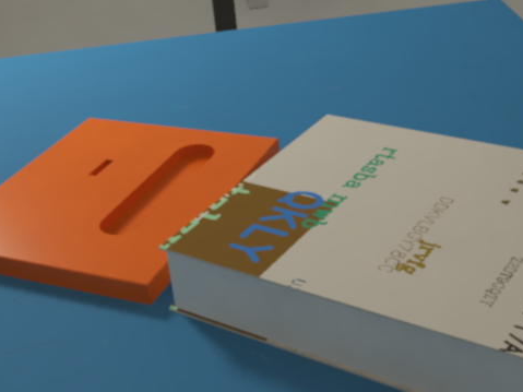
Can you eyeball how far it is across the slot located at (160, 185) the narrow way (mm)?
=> 20
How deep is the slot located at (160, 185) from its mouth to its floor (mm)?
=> 6
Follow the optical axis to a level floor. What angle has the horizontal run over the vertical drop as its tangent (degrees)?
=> 61
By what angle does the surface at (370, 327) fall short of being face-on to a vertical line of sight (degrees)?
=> 90
